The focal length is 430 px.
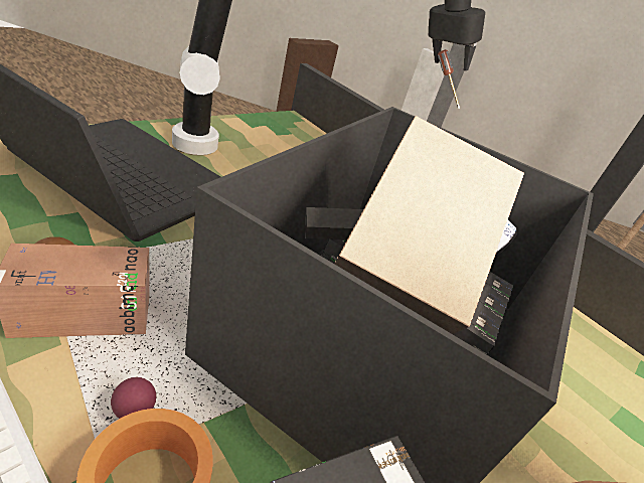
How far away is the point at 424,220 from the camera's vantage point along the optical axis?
393mm

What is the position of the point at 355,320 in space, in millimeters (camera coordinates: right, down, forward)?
(25, 59, 323)

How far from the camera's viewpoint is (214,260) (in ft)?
1.265

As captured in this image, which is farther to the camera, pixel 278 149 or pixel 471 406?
pixel 278 149

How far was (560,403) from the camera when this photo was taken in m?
0.560

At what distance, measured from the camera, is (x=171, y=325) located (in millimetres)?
513

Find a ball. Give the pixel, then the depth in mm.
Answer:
(133,396), 394 mm

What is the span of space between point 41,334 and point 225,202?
0.277m

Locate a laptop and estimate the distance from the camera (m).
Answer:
[83,169], 0.544 m

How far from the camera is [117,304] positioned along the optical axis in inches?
17.98

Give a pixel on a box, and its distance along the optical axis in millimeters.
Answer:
(73, 290), 432 millimeters

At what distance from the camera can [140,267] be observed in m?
0.468

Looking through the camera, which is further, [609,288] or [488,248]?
[609,288]

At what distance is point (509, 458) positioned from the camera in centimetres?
47.8

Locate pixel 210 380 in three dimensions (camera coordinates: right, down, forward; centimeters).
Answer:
(-12.0, 15.1, 46.7)

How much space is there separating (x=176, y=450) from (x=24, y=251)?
25.7cm

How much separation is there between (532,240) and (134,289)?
0.530 m

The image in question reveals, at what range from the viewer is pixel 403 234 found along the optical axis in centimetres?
38.3

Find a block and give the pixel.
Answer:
(330, 222)

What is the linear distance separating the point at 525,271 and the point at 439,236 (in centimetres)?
32.8

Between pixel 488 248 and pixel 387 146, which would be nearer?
pixel 488 248
